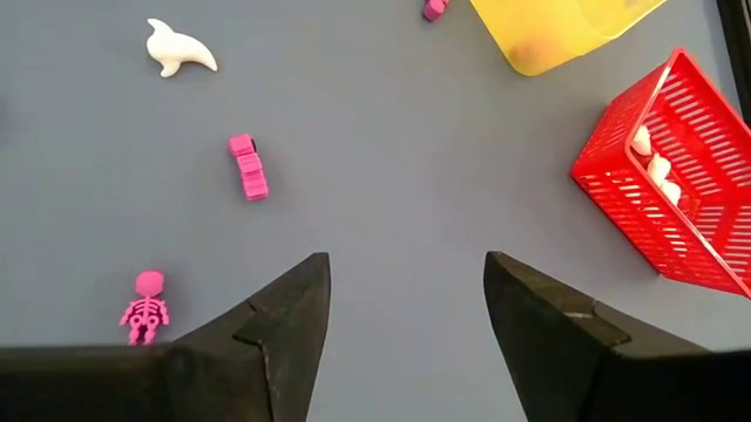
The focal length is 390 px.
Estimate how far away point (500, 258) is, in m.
0.103
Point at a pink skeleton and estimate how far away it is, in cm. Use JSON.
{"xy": [144, 314], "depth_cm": 16.7}
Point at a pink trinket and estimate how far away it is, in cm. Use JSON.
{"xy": [243, 152], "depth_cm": 19.4}
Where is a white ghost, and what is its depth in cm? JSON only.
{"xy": [173, 47], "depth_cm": 19.0}
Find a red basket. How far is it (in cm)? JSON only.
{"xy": [689, 236], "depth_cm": 24.7}
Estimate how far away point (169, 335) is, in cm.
17.9
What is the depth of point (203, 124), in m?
0.199
